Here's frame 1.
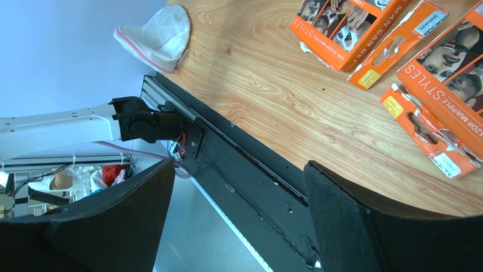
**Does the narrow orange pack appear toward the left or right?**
right

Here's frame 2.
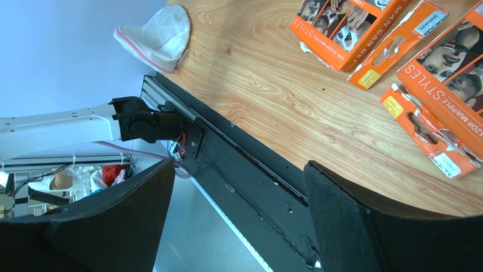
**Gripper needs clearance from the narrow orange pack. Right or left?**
left

